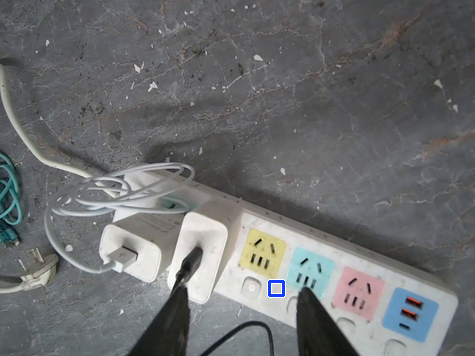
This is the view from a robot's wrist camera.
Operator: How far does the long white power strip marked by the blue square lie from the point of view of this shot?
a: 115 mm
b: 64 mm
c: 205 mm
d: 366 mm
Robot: c: 205 mm
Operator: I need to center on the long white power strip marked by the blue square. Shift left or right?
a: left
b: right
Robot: b: right
